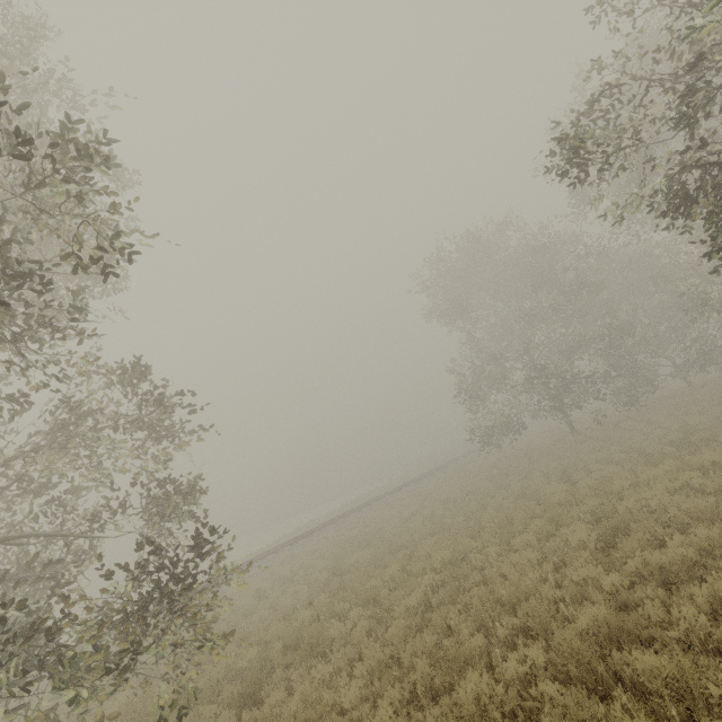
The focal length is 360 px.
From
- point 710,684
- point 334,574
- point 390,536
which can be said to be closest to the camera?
point 710,684

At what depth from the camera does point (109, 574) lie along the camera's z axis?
668 centimetres

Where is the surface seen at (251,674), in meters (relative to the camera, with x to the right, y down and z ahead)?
(-2.51, 7.14, 8.23)

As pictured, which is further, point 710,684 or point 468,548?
point 468,548

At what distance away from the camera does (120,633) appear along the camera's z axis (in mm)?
6812

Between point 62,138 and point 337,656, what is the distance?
34.1 feet

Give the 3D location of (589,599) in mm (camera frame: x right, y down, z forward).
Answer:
(4185, 4371, 6613)

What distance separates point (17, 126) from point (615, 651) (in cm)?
898

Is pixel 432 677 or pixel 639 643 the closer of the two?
pixel 639 643

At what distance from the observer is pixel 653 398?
2756cm

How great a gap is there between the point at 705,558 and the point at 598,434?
59.7 ft

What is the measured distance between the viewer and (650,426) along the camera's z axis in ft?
58.3

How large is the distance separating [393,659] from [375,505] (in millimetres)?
21801

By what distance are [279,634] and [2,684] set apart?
611cm

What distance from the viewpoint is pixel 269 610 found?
528 inches

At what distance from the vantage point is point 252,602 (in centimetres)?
1459

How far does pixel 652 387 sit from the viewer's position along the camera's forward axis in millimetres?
24141

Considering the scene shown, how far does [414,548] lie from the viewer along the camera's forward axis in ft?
46.8

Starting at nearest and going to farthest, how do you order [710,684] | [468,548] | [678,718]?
[710,684] → [678,718] → [468,548]

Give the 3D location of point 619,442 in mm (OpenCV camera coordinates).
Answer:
(12618, 3986, 17594)

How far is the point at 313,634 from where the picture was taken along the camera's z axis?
984 cm
